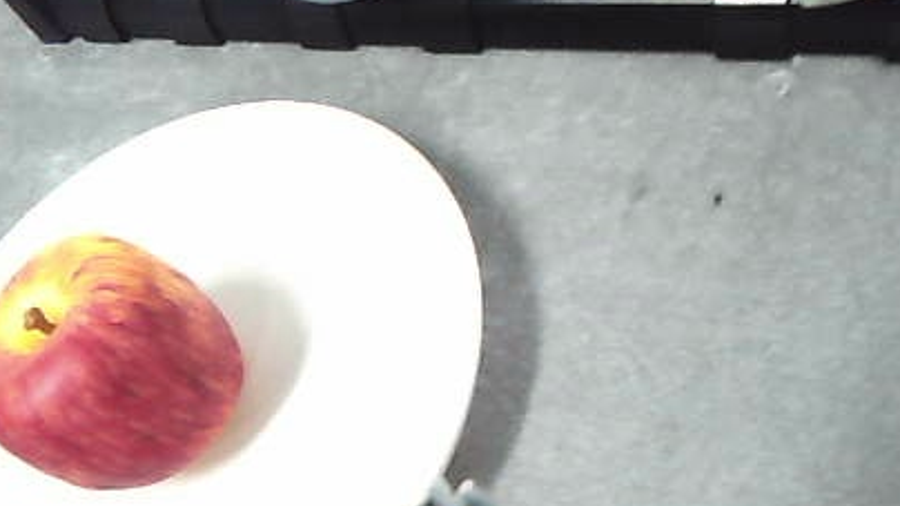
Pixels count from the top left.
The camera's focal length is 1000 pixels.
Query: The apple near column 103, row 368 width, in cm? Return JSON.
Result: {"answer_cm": 7.2}
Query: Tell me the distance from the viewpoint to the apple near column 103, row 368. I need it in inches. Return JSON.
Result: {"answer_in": 10.6}
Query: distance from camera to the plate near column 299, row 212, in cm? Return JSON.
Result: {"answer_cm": 34.6}
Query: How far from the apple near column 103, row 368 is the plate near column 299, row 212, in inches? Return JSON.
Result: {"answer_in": 3.9}
